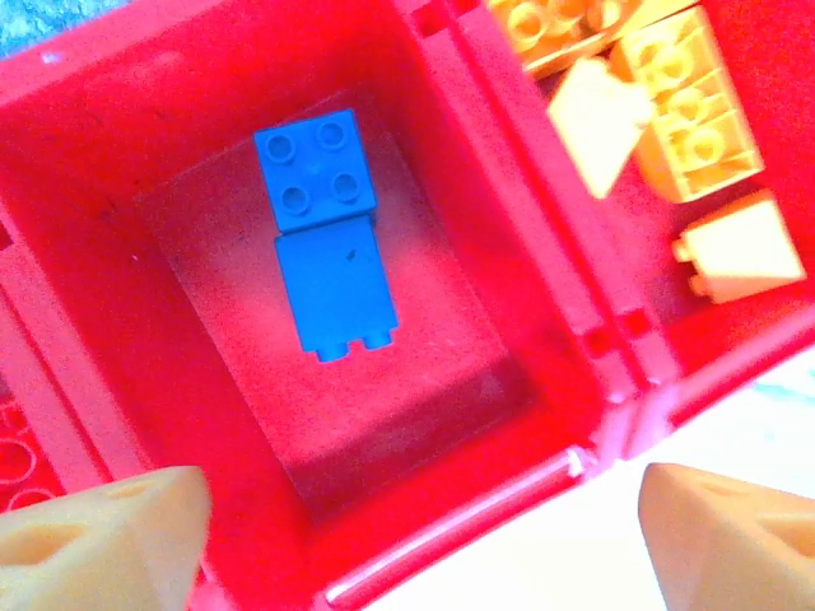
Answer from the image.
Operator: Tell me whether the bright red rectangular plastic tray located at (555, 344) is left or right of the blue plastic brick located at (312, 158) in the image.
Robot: Right
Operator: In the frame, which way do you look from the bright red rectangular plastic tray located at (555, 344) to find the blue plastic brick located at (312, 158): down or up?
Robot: Up
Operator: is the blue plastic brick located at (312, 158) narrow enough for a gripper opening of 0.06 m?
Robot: Yes
